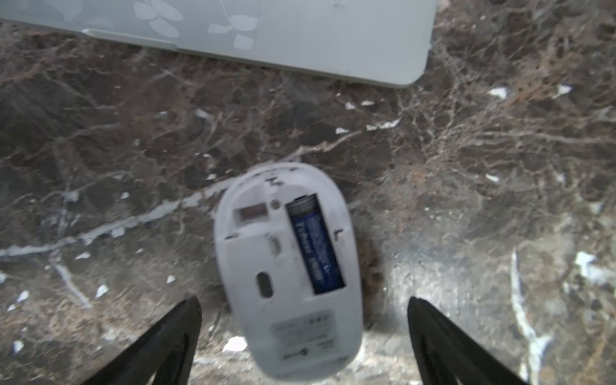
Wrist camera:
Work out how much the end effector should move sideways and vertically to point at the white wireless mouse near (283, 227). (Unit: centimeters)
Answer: It needs 0.8 cm left and 3.3 cm up.
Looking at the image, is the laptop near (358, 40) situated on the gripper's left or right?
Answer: The laptop near (358, 40)? right.
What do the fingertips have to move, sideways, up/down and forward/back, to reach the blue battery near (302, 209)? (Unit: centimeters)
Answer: I'd say 0.0 cm left, 3.9 cm up and 1.5 cm forward.
